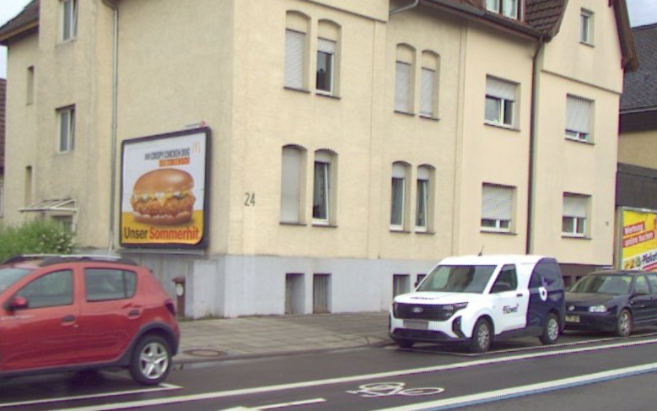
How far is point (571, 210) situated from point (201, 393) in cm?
2239

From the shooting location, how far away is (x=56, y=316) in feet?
30.7

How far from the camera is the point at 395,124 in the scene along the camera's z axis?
23.6 m

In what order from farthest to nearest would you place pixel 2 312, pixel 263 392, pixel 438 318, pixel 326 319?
pixel 326 319, pixel 438 318, pixel 263 392, pixel 2 312

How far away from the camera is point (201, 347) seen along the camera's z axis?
14.5 metres

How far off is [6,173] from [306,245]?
12438mm

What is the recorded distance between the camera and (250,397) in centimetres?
969

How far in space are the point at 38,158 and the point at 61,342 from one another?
1605 centimetres

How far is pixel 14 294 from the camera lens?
9227 mm

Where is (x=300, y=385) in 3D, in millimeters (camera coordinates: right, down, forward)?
(-368, 2246, 10866)

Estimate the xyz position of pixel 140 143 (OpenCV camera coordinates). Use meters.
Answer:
(-4.89, -1.54, 21.42)

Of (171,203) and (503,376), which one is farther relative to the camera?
(171,203)

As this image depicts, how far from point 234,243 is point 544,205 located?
13.0 meters

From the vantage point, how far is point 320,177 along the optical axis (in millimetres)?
21941

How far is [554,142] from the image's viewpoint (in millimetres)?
28828

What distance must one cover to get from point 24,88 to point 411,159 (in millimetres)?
12677

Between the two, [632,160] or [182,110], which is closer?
[182,110]

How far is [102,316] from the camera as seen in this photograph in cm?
983

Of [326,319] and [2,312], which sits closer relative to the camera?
[2,312]

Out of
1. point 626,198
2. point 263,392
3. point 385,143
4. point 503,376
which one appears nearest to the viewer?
point 263,392

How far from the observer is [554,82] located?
28828 millimetres

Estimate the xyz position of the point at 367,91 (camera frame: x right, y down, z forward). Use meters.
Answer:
(0.92, -2.84, 22.48)

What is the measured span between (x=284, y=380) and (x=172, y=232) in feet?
32.1
